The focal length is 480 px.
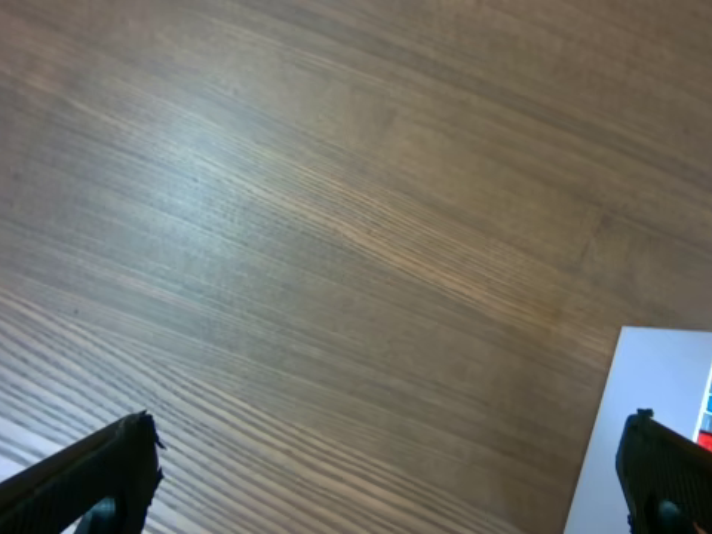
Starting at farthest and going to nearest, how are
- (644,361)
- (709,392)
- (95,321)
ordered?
(95,321)
(644,361)
(709,392)

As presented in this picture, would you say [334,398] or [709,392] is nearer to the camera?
[709,392]

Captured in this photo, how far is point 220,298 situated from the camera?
12.71 inches

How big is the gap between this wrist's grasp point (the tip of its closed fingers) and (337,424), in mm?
232

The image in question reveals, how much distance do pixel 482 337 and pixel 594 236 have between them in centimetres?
10.8

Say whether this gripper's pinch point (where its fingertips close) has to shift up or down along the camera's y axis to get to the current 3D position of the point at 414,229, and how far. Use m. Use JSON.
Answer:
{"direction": "up", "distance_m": 0.060}

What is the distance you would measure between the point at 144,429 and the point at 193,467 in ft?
0.810

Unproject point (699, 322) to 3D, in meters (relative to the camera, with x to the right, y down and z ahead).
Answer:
(0.245, 0.040, 0.324)

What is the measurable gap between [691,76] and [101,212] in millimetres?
433

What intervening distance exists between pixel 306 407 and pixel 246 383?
0.041m

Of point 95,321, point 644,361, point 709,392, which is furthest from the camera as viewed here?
point 95,321

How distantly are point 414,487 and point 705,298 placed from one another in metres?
0.245

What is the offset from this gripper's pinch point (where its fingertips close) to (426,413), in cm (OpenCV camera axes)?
(4.1, 6.3, 22.2)

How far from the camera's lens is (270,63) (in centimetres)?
33.9

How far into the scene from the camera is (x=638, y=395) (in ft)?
0.921

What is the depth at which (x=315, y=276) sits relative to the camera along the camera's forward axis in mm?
325

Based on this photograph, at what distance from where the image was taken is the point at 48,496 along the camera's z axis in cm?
6.9

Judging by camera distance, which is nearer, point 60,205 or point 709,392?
point 709,392

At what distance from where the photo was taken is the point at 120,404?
1.037 feet

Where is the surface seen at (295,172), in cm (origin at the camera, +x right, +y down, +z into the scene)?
(-4.0, -6.4, 33.2)

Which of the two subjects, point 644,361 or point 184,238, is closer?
point 644,361

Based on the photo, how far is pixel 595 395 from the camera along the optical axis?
0.318 meters

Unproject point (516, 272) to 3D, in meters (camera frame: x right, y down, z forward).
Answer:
(0.112, 0.004, 0.326)

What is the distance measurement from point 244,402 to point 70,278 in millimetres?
138

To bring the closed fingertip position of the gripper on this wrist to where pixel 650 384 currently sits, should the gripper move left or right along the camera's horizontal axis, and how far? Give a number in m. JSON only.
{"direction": "right", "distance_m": 0.169}

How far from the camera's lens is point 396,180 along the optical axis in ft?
1.088

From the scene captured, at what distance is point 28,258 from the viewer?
32.4 cm
